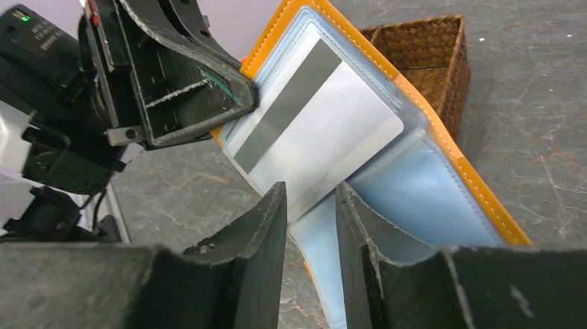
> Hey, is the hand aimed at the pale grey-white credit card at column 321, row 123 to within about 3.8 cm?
Yep.
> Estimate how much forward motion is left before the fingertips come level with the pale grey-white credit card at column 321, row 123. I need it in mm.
18 mm from the fingertips.
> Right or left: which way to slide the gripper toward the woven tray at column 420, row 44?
I'd say right.
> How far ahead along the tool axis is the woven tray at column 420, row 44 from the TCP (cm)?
Close to 30.2 cm.
